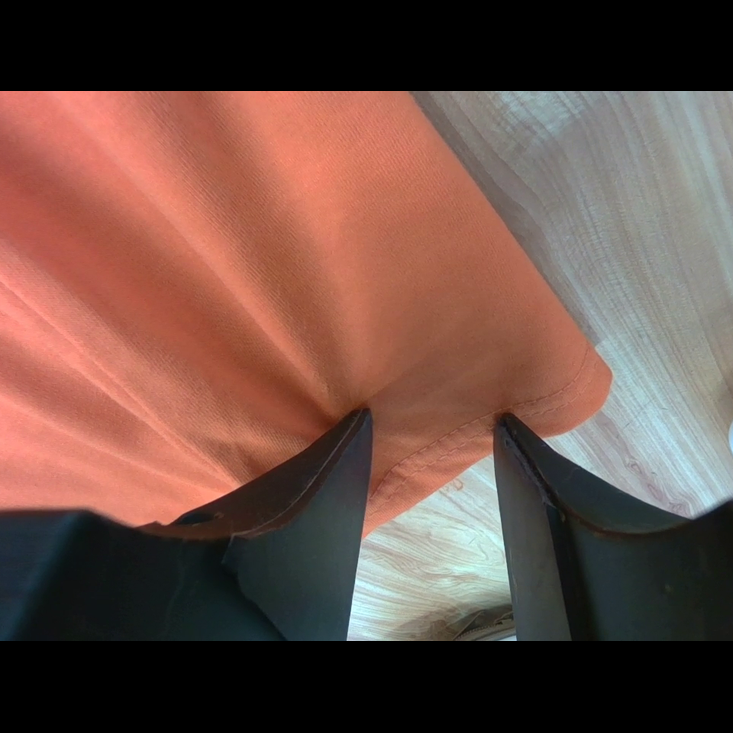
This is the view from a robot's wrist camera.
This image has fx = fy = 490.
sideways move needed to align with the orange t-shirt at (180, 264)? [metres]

left 0.059 m

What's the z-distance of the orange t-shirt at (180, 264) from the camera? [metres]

0.116 m

